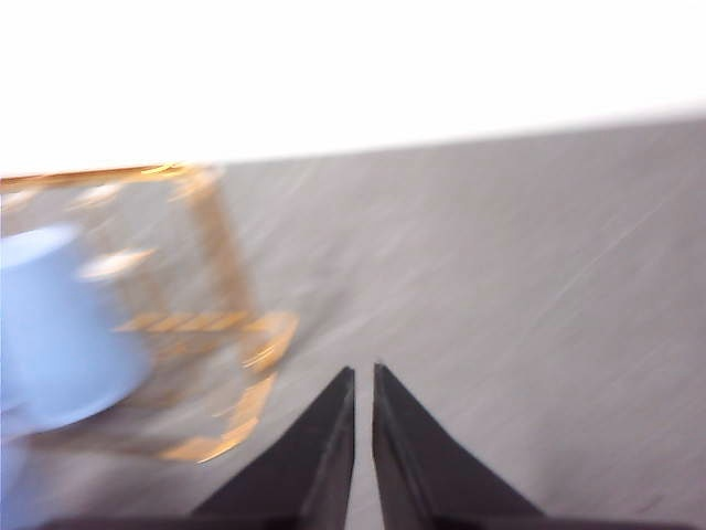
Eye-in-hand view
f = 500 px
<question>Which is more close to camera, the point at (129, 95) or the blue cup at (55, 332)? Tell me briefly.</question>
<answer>Going with the blue cup at (55, 332).</answer>
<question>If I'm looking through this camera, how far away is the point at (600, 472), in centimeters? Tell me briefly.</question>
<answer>The point at (600, 472) sits about 27.4 cm away.</answer>
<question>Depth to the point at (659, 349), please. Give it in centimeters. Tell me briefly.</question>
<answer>The point at (659, 349) sits about 33.6 cm away.</answer>
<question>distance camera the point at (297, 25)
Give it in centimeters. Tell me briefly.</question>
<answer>The point at (297, 25) sits about 65.7 cm away.</answer>
